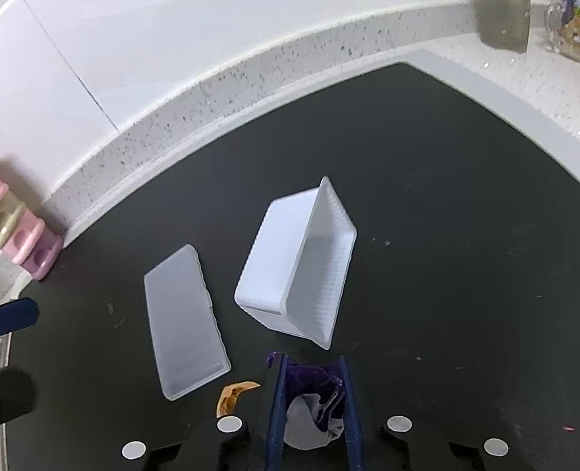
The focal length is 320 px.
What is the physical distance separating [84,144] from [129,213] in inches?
5.22

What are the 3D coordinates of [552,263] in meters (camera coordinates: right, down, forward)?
(0.154, 0.010, 0.138)

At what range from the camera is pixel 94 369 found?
0.208 m

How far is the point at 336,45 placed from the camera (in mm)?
350

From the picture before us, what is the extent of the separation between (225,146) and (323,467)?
0.993 feet

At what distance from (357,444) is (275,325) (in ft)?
0.300

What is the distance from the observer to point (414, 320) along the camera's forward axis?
151mm

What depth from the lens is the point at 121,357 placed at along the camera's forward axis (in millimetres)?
205

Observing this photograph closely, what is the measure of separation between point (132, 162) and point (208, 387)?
31.9cm

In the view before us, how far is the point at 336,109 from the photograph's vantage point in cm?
30.1

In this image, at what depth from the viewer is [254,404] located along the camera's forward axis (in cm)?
8.6

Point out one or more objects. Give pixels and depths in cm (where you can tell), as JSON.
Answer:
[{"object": "pink stacked container", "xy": [4, 217]}, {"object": "black mat", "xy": [491, 273], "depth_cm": 15.0}, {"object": "white plastic box", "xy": [298, 268], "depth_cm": 14.6}]

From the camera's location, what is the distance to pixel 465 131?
8.93 inches

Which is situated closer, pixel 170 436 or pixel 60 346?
pixel 170 436

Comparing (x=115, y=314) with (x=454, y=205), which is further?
(x=115, y=314)

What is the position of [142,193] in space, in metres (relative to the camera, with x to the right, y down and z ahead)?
(-0.170, -0.054, 0.337)

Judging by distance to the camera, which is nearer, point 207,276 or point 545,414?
point 545,414

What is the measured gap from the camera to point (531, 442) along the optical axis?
90 mm
